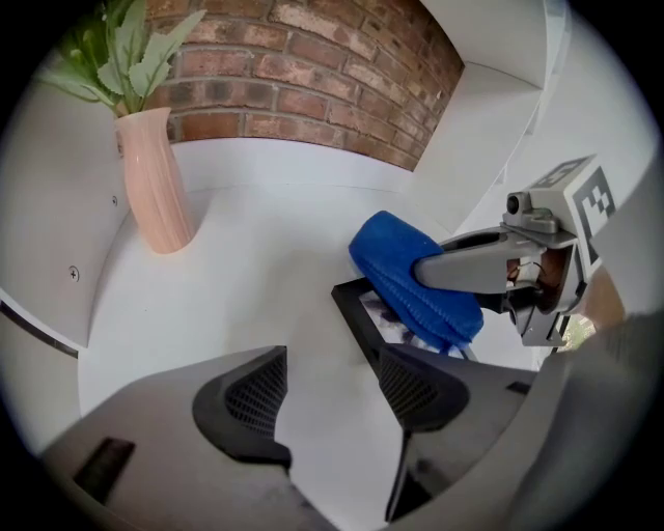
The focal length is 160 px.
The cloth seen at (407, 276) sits 13.0 centimetres from the camera.
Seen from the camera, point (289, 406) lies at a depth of 8.0 centimetres.
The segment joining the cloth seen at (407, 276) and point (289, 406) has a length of 13.4 centimetres.
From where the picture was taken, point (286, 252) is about 16.4 centimetres away.
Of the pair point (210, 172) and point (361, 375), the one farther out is point (210, 172).
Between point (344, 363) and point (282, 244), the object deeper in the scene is point (282, 244).
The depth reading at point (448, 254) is 10.4 centimetres.
